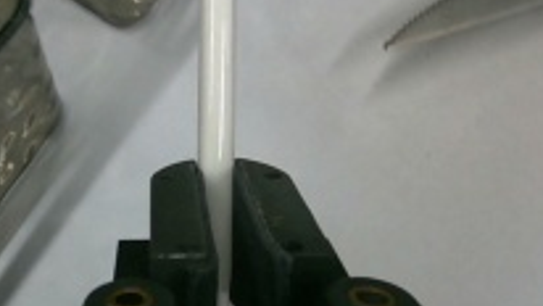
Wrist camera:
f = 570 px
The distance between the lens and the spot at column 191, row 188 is 86 mm.
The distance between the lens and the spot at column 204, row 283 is 71 mm.
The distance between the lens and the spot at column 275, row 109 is 215 mm.
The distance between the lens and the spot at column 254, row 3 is 225 mm.
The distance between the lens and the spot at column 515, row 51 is 242 mm.
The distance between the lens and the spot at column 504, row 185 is 224 mm.
